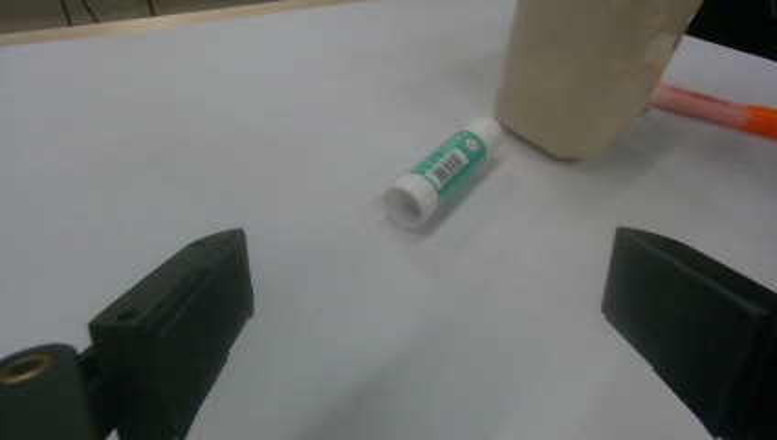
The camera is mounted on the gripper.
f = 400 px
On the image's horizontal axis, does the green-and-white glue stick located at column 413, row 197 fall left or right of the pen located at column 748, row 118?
left

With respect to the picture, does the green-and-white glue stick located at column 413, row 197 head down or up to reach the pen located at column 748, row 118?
up

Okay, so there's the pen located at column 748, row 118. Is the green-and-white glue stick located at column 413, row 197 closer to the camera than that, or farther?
closer

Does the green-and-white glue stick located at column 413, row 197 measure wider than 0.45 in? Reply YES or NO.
YES

